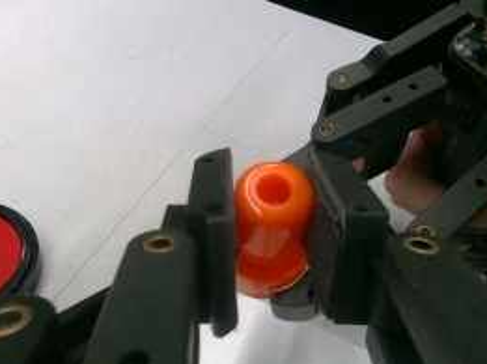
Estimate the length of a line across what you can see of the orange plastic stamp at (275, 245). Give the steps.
Physical size ≈ 3.5 cm
Endpoints: (275, 161), (275, 294)
Apparent size = 294 - 161 = 133 px
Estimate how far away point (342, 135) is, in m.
0.136
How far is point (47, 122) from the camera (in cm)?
25.4
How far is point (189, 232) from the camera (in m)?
0.082
